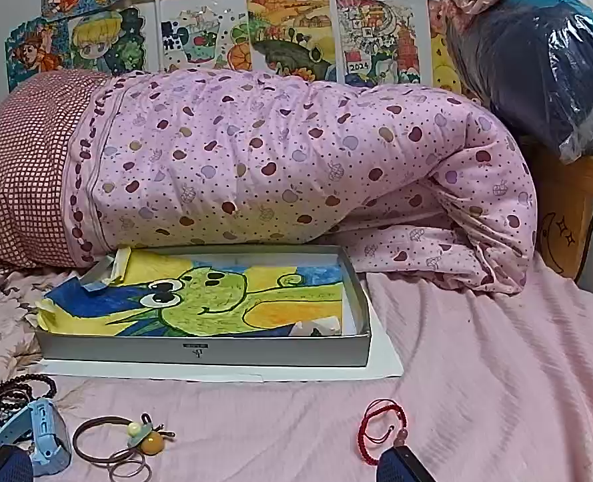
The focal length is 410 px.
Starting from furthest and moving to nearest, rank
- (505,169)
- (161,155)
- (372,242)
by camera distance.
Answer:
(372,242), (161,155), (505,169)

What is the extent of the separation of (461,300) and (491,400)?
21.4cm

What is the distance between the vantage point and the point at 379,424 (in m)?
0.291

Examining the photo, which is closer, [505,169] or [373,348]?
[373,348]

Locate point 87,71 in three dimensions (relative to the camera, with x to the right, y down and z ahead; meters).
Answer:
(-0.439, -0.413, 0.792)

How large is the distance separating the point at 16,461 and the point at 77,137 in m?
0.611

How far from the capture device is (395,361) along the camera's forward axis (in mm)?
382

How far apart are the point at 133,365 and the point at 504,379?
0.355 metres

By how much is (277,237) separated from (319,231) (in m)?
0.061

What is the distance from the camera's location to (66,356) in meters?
0.365

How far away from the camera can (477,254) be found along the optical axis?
1.729ft

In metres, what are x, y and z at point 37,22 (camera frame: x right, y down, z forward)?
(-0.788, -0.803, 1.045)

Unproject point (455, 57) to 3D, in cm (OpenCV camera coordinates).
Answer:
(38.5, -43.7, 84.2)

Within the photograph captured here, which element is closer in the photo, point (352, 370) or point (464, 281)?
point (352, 370)

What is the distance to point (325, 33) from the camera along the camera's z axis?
1.188 m

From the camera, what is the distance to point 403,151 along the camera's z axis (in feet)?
1.674

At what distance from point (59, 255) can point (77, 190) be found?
0.116 meters

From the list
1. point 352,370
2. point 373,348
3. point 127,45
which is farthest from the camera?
point 127,45

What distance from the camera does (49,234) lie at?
55.0cm

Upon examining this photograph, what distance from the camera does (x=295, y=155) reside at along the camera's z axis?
0.519 m

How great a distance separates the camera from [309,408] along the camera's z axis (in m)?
0.307

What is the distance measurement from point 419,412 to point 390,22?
1.262 metres

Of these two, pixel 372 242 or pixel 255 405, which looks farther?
pixel 372 242
